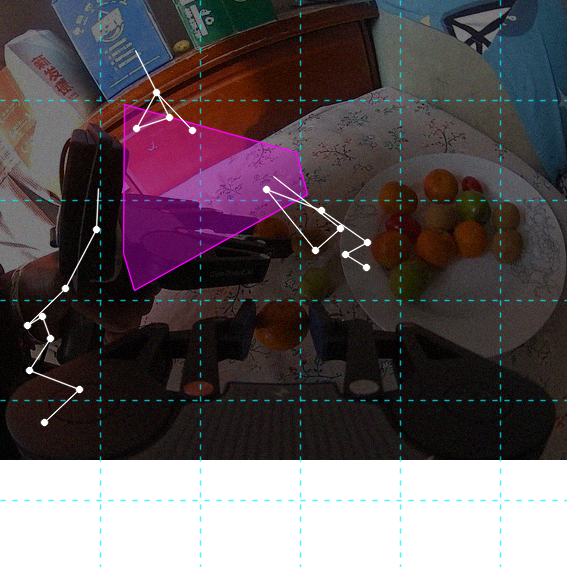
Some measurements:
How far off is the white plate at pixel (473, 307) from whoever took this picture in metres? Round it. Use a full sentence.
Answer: The white plate at pixel (473, 307) lies at roughly 0.16m from the camera.
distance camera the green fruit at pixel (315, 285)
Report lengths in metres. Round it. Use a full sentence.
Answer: The distance between the camera and the green fruit at pixel (315, 285) comes out to 0.21m.
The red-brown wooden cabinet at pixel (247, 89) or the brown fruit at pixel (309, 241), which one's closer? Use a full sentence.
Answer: Between the brown fruit at pixel (309, 241) and the red-brown wooden cabinet at pixel (247, 89), the one more in the foreground is the brown fruit.
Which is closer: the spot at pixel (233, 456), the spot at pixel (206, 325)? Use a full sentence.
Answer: The nearer to the camera, of the spot at pixel (233, 456) and the spot at pixel (206, 325), is the spot at pixel (233, 456).
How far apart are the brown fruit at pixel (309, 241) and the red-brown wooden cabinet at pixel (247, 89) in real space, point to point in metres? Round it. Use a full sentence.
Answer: The brown fruit at pixel (309, 241) and the red-brown wooden cabinet at pixel (247, 89) sit about 0.26m from each other.
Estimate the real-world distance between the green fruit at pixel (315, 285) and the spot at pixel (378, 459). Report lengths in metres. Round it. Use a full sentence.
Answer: The vector from the green fruit at pixel (315, 285) to the spot at pixel (378, 459) has a length of 0.18m.
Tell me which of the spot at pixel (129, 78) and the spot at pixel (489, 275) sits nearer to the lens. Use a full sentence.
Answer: Of the spot at pixel (129, 78) and the spot at pixel (489, 275), nearest the camera position is the spot at pixel (489, 275).
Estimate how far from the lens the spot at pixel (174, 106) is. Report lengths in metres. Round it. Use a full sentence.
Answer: Relative to the camera, the spot at pixel (174, 106) sits at a depth of 0.35m.
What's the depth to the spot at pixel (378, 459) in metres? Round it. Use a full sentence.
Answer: From the viewpoint of this photo, the spot at pixel (378, 459) is 0.03m away.
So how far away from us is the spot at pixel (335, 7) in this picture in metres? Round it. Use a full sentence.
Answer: The camera is separated from the spot at pixel (335, 7) by 0.30m.
